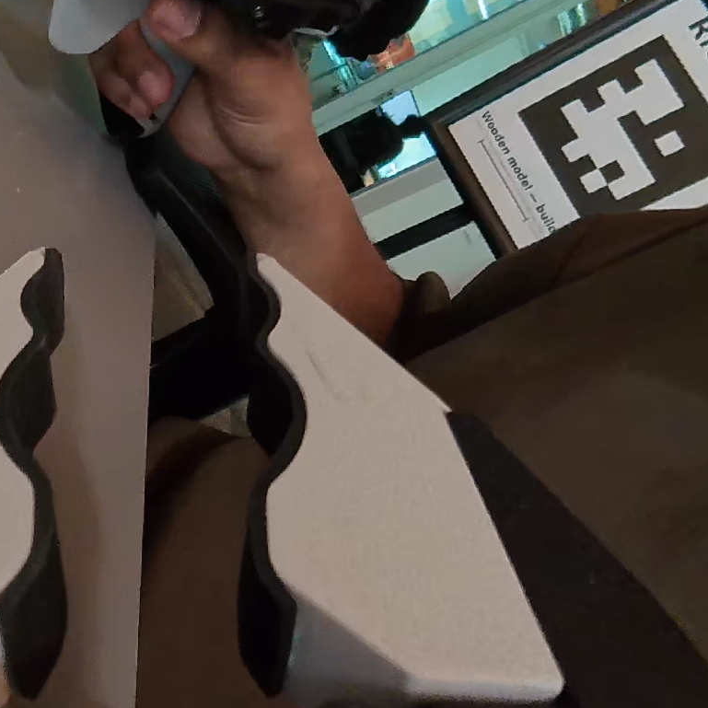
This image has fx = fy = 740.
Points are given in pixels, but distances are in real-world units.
<question>Please estimate how far the point at column 15, row 504 lies from the point at column 263, row 141. No need to be exact.</question>
<answer>I get 26 centimetres.</answer>
<question>Please estimate how far the point at column 603, row 100 lies from the point at column 47, row 128. No need to be exact.</question>
<answer>I get 71 centimetres.</answer>
<question>Please estimate how far the point at column 28, row 20 lies from the point at column 138, row 449. No need to be exact.</question>
<answer>I get 19 centimetres.</answer>
<question>Give me the depth of the point at column 185, row 388. No need to be exact.</question>
<answer>43 centimetres, roughly.</answer>
